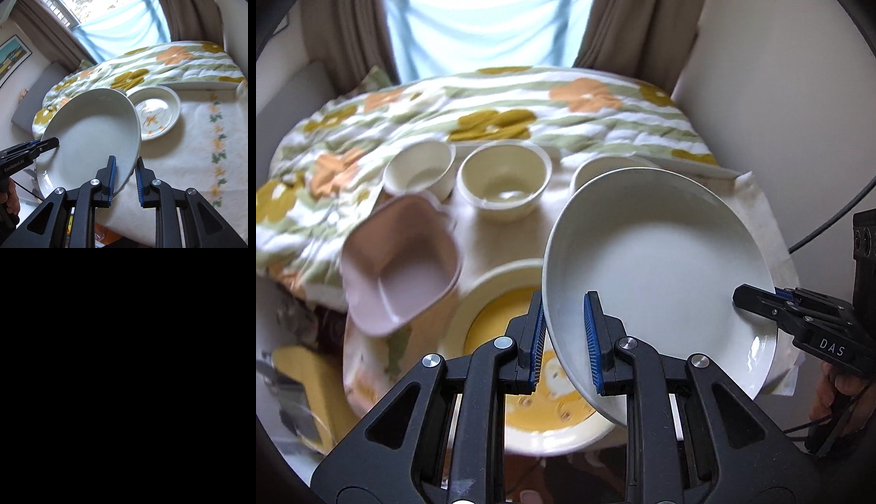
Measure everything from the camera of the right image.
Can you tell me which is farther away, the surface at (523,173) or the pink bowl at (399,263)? surface at (523,173)
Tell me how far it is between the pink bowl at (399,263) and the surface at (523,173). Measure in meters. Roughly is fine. 0.20
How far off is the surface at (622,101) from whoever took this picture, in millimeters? 830
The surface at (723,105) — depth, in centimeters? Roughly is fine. 74
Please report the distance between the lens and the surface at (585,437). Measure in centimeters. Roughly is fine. 16
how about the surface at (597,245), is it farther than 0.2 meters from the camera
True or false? false
